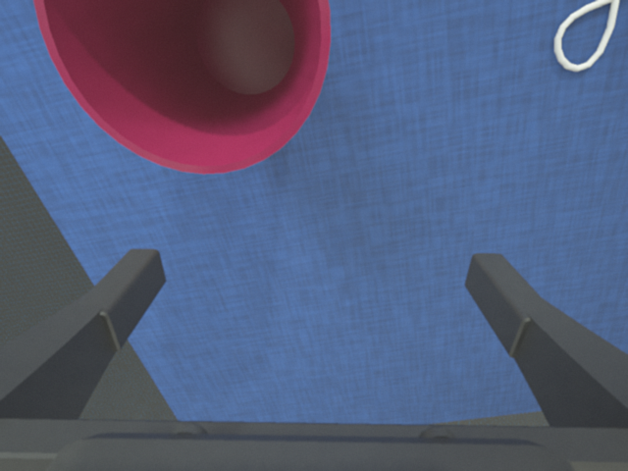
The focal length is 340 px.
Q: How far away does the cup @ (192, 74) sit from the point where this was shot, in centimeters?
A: 19.0 cm.
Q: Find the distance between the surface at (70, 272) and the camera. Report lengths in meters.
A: 1.214 m.
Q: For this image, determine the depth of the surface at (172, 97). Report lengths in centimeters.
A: 16.2 cm.
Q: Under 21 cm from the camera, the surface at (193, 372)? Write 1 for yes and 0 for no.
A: 0
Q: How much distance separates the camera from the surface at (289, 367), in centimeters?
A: 33.9 cm.
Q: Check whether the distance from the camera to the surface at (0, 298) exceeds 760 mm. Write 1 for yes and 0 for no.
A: 1
